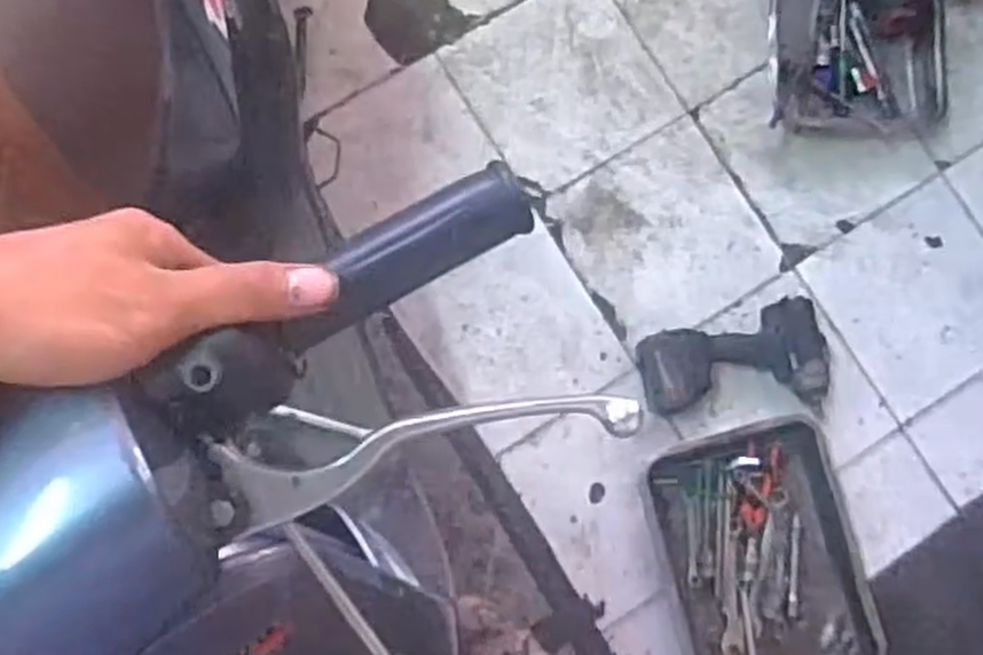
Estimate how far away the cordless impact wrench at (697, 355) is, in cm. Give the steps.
Edges: (644, 394), (827, 343)
Physical span across the view ~ 28.7 cm
Span in pixels = sqrt((827 - 644)**2 + (394 - 343)**2) = 190 px
Focal length ~ 910 px
Depth = focal length * physical span / span in pixels = 910 * 28.7 / 190 = 137.5 cm
